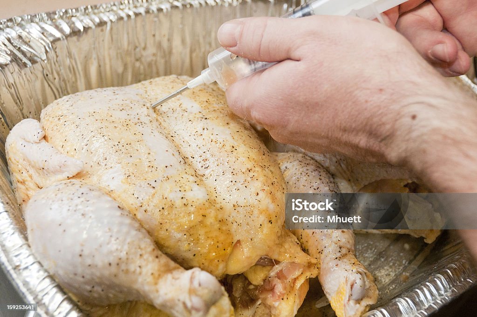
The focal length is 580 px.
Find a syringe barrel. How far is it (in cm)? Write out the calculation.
Position in the image: (232, 66)
Endpoints: (209, 66), (276, 63)
Span in the image = sqrt((276 - 209)**2 + (66 - 63)**2) = 67 px
Physical span ~ 4.8 cm
Depth = focal length * physical span / span in the image = 580 * 4.8 / 67 = 41.6 cm
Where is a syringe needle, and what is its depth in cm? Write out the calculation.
Position in the image: (170, 96)
Endpoints: (152, 106), (187, 86)
Span in the image = sqrt((187 - 152)**2 + (106 - 86)**2) = 40 px
Physical span ~ 3.2 cm
Depth = focal length * physical span / span in the image = 580 * 3.2 / 40 = 46.4 cm
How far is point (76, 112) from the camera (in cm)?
44.0
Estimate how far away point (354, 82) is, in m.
0.36
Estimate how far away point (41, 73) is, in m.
0.51
